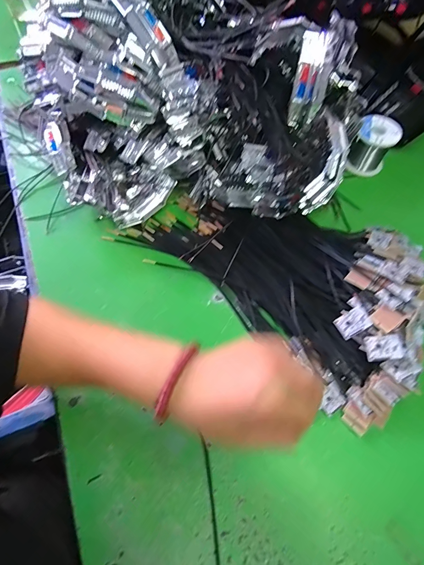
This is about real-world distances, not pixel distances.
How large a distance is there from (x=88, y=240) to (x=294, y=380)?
0.331 meters

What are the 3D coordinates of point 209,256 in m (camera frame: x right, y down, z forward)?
(-0.003, -0.034, 0.431)

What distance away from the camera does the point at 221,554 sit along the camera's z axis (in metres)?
0.299

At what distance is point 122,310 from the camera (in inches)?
16.02

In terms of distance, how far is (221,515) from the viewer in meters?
0.313

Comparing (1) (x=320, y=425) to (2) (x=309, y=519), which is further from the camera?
(1) (x=320, y=425)

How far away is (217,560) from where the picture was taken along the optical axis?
0.972 feet

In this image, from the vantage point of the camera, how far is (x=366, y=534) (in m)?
0.308

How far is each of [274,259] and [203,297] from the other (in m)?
0.103

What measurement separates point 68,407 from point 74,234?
0.225 meters

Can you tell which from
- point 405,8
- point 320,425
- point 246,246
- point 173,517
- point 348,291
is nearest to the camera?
point 173,517

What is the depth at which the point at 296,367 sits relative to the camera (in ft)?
0.829

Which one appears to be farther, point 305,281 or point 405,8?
point 405,8

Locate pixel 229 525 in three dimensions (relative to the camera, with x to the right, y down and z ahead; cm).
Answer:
(1.7, 22.9, 30.9)

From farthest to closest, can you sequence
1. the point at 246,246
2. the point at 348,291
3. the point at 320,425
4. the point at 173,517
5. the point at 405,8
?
1. the point at 405,8
2. the point at 246,246
3. the point at 348,291
4. the point at 320,425
5. the point at 173,517

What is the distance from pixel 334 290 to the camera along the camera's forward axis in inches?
15.32

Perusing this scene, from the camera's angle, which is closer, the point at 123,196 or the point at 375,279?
the point at 375,279

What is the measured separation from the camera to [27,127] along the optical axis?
1.750ft

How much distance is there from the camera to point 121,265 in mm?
429

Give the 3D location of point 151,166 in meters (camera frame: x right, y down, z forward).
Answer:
(-0.087, -0.165, 0.469)

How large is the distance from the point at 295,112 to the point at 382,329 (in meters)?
0.281

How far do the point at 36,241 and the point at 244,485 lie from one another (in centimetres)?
39.5

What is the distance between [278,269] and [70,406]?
11.27 inches
